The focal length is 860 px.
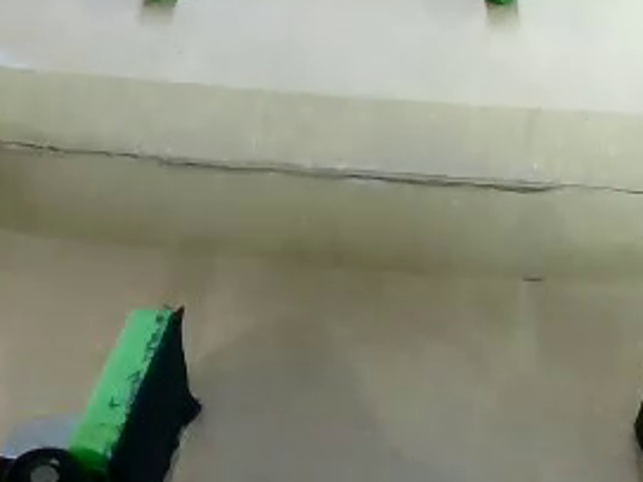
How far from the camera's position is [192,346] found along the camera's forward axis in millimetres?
162

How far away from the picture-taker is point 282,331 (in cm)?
16.3

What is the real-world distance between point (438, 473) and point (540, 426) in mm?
21

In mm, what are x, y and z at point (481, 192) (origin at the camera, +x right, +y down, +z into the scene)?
(34, -10, 182)

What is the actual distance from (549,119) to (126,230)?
0.326 feet

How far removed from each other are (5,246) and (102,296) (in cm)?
2.6

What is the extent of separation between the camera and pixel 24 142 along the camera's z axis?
192 millimetres

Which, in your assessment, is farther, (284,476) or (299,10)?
(299,10)

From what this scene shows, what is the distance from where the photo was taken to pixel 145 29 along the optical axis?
0.701 feet

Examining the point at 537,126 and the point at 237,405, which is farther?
the point at 537,126

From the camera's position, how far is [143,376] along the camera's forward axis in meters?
0.118

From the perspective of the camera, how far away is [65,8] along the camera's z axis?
0.218 meters

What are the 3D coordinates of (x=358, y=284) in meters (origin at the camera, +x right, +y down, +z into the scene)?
(0.007, 0.009, 0.170)

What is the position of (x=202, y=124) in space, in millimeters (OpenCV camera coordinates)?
(-27, -26, 194)

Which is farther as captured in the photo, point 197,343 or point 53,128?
point 53,128

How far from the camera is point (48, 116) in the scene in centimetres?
19.6

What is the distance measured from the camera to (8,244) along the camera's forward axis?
0.175m

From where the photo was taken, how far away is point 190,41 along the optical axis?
0.210m

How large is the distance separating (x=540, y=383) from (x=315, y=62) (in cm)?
9.6
